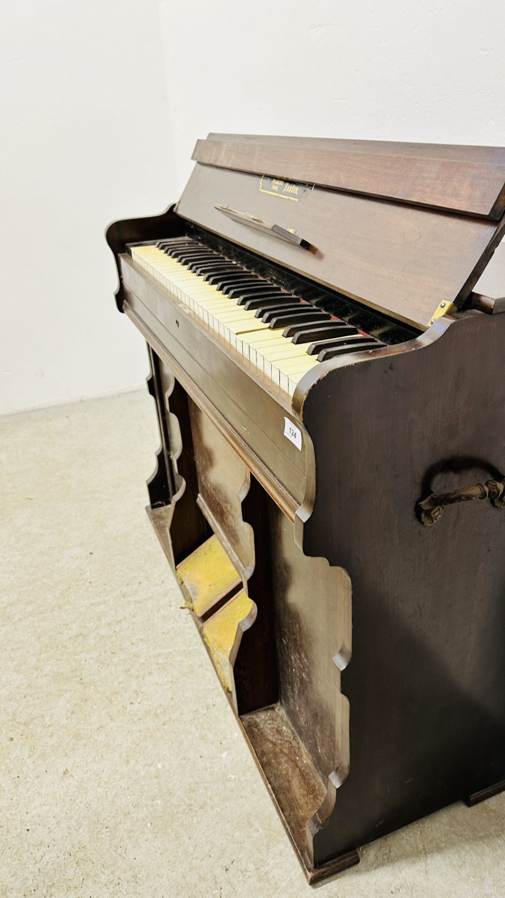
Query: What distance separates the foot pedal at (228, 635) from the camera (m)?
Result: Somewhere near 1.84 m.
